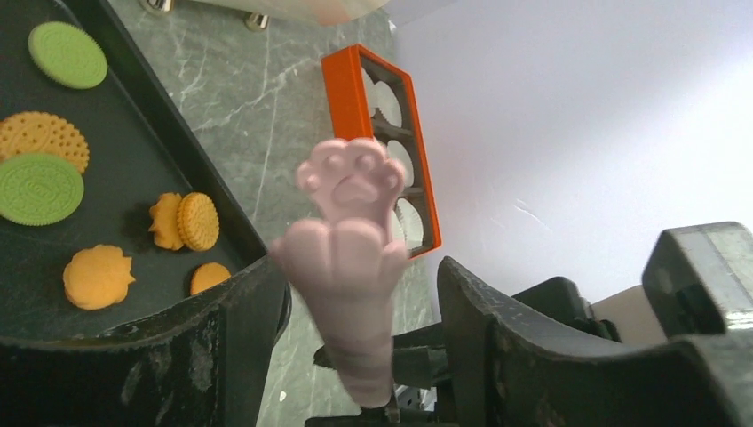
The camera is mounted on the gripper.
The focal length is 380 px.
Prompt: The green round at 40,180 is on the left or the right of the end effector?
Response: left

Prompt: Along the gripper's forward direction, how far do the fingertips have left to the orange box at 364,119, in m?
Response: 0.36 m

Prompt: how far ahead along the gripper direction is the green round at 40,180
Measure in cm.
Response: 8 cm

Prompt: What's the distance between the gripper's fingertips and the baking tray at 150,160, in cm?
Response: 25 cm

